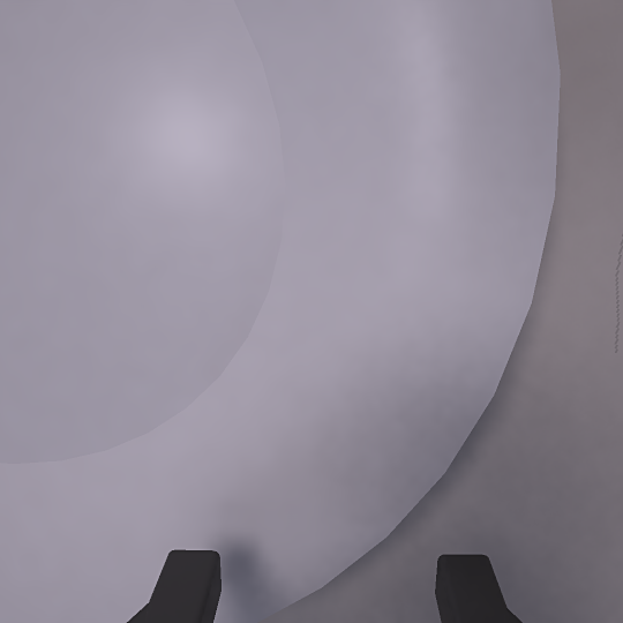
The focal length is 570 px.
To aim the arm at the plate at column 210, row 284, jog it 1 in to the left and 2 in up.
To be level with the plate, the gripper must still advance 1 in.
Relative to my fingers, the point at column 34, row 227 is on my left.
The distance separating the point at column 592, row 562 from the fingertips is 3 in.
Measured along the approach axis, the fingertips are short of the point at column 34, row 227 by 1 in.
